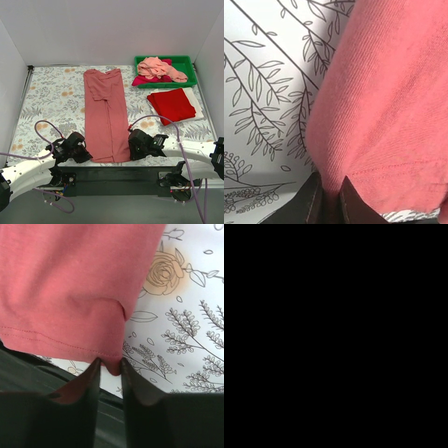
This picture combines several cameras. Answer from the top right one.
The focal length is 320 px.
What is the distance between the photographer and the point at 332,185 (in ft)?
0.41

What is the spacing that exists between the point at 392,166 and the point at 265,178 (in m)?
0.07

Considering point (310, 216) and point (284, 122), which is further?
point (284, 122)

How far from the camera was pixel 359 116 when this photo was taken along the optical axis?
0.12 meters

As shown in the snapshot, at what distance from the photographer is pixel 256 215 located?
0.466 ft

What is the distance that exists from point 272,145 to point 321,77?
3.3cm

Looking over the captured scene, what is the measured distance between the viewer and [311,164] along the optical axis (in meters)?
0.14

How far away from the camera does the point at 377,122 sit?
0.14 m

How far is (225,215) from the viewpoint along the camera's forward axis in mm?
131

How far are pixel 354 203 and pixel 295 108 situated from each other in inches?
1.59

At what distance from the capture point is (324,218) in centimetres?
13.0

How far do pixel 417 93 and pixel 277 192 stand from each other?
0.250 feet

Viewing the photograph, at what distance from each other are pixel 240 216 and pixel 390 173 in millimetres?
81

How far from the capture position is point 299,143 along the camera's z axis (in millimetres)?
129

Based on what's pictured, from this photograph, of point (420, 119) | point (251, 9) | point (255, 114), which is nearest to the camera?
point (251, 9)

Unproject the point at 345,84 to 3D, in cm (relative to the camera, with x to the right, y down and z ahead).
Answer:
(0.3, -0.9, 11.2)

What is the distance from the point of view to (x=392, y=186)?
0.18 meters

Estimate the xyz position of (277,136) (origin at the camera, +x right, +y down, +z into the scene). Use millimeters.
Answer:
(-22, 10, 121)

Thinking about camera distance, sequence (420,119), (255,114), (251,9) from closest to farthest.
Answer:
(251,9), (255,114), (420,119)

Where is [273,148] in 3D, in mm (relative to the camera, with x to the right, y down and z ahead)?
(-24, 14, 123)

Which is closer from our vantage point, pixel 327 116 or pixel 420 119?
pixel 327 116

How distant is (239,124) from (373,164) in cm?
7.5

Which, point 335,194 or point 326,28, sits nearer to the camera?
point 326,28
